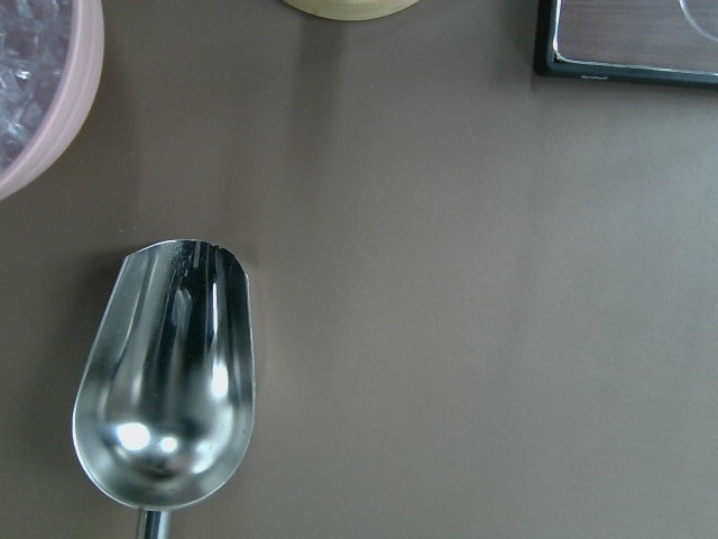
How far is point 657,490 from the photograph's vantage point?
351 mm

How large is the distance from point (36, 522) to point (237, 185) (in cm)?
24.8

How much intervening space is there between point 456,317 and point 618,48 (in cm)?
18.6

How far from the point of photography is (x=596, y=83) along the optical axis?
12.46 inches

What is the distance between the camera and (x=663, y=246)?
13.03 inches

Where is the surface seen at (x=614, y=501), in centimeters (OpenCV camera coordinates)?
(17.2, 15.8, 35.0)

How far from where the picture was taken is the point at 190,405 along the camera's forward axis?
294 mm

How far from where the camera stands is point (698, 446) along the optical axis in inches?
13.75

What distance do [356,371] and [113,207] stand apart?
0.579ft

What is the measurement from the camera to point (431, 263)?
1.059 feet

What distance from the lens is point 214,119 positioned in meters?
0.305

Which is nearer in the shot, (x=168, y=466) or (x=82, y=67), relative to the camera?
(x=82, y=67)

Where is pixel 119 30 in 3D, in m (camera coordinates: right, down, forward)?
(-0.138, -0.135, 0.295)

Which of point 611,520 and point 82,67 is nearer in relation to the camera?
point 82,67

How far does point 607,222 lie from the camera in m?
0.327

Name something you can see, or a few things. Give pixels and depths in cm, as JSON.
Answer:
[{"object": "metal scoop", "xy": [169, 359], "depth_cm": 29.3}]

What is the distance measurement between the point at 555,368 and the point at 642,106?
0.567 ft

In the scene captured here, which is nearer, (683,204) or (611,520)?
(683,204)
